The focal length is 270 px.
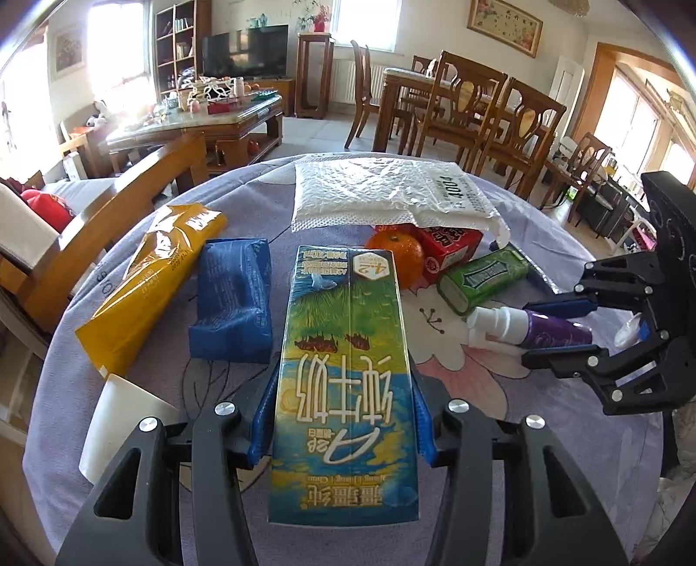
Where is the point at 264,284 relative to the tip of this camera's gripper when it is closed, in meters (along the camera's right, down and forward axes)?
(-0.043, -0.039, 0.018)

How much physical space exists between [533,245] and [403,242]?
0.604ft

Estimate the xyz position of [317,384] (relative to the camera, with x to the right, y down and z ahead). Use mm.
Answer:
(-8, 30, 85)

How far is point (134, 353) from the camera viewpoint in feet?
0.389

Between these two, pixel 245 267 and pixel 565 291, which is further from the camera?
pixel 565 291

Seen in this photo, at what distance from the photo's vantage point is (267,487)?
0.309 ft

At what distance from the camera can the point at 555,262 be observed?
0.712ft

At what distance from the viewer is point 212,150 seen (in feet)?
5.199

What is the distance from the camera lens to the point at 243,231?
0.195m

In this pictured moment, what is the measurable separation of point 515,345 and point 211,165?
2.030 meters

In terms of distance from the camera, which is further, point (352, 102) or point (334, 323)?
point (352, 102)

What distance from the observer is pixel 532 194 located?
7.240ft

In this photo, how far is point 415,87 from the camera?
1.406m

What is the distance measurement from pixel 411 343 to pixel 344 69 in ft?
11.780

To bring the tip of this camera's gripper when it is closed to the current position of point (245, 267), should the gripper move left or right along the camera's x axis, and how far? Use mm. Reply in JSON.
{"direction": "left", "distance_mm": 54}

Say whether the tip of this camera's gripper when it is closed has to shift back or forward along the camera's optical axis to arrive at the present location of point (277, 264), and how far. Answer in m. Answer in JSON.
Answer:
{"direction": "forward", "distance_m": 0.048}

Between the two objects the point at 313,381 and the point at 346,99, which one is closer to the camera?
the point at 313,381

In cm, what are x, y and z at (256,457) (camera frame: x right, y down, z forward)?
(-2.4, 4.8, 6.4)

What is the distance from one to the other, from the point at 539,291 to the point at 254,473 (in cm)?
24.1

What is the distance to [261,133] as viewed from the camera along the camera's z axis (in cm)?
196.7

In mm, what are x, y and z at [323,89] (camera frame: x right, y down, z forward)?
(-208, -2390, 2522)

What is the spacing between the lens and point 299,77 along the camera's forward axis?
2416mm

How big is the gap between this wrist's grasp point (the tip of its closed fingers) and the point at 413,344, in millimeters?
45

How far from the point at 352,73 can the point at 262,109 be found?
5.888ft

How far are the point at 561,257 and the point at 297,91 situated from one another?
3362 mm

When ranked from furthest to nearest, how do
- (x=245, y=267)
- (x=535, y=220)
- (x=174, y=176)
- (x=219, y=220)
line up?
(x=174, y=176), (x=535, y=220), (x=219, y=220), (x=245, y=267)

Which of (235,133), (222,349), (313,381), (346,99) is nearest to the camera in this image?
(313,381)
